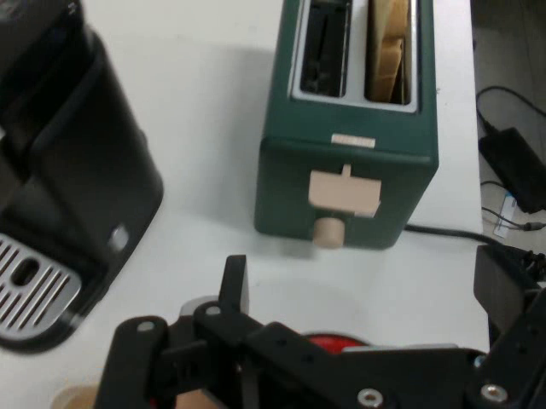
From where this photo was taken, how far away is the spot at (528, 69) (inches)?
Depth: 65.1 in.
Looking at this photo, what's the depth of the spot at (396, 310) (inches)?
Roughly 17.9 in.
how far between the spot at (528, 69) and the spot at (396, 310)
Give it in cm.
My estimate is 148.3 cm.
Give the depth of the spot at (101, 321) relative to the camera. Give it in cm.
Roughly 44.2 cm.
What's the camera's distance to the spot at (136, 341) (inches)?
Around 4.8 in.
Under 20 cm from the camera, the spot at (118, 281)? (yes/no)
no
